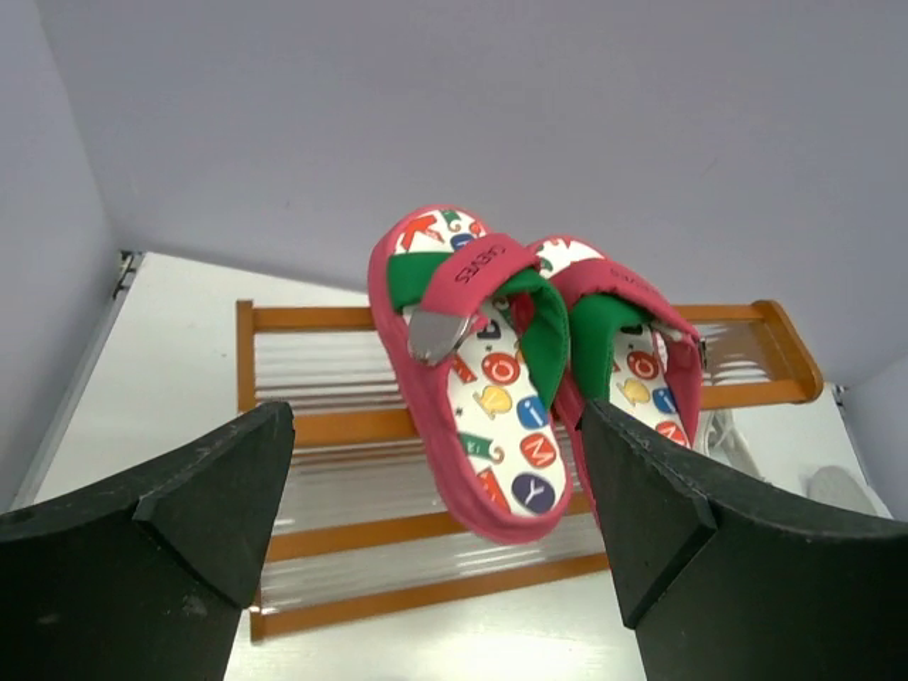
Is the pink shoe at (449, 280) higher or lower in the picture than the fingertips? higher
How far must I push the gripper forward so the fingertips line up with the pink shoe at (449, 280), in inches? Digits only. 7
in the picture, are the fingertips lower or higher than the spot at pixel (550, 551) higher
